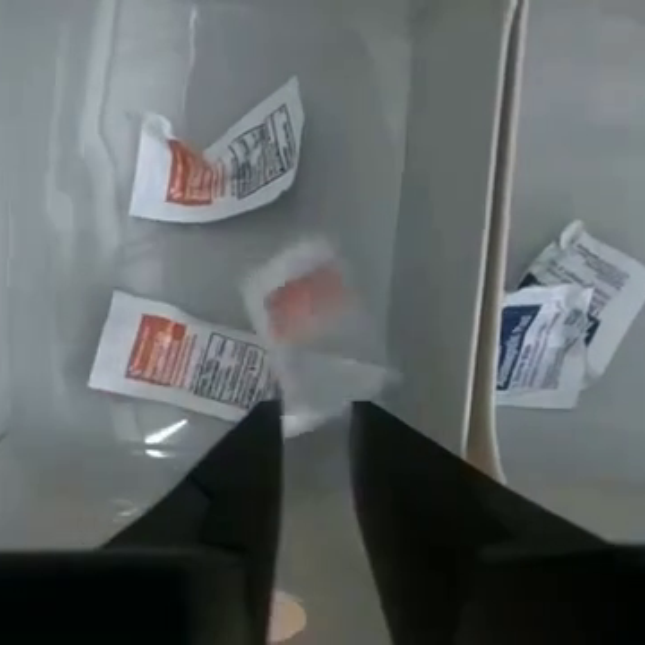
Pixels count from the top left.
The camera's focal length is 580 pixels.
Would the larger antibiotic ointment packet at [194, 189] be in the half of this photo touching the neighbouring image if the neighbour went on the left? Yes.
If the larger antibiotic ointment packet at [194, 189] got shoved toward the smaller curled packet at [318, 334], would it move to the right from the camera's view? Yes.
